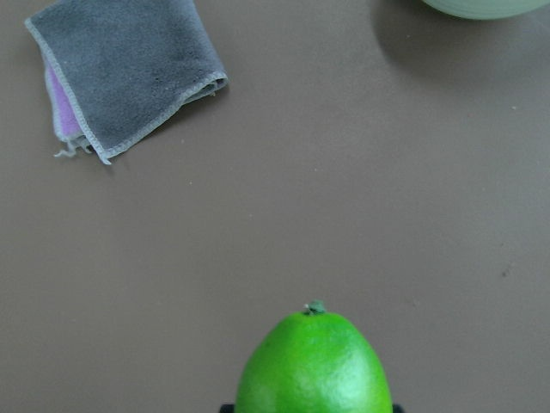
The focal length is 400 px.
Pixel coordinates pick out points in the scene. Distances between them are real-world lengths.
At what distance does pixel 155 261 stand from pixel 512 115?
24.8 cm

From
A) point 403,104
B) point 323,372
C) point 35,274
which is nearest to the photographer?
point 323,372

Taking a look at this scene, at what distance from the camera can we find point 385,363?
0.23 m

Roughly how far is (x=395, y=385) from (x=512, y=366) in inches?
2.59

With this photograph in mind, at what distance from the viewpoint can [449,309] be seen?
0.23m

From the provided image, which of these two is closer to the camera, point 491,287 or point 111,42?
point 491,287

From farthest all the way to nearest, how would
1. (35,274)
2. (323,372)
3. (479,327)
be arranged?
1. (35,274)
2. (479,327)
3. (323,372)

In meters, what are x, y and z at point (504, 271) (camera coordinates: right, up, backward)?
(0.134, -0.039, -0.232)

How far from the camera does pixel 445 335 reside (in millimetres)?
232

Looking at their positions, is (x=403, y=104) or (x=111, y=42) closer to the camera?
(x=403, y=104)

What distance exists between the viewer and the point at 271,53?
0.28 meters

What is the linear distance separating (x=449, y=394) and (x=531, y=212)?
11.7 centimetres

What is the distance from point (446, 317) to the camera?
9.19 inches

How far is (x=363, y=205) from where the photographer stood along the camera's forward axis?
0.25 m

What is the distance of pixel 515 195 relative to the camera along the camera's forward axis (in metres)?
0.24

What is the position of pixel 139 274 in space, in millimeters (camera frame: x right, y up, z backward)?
(-92, -47, -269)

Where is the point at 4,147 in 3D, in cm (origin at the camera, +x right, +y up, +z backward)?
(-20.8, 4.4, -30.3)

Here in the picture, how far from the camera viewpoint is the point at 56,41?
298 mm

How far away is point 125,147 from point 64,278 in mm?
101

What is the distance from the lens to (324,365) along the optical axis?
0.390 ft

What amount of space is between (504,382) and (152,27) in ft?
1.05

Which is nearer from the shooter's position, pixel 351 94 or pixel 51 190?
pixel 351 94

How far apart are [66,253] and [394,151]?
236mm
